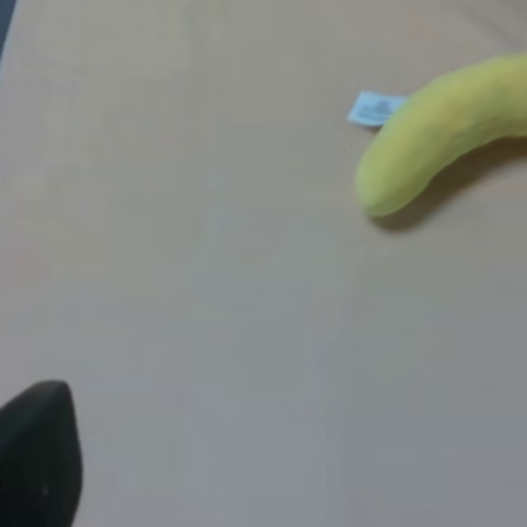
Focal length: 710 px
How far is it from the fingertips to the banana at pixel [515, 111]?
29 cm.

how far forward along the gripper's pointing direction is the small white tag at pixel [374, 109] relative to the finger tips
32 cm.

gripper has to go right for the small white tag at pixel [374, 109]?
Yes.

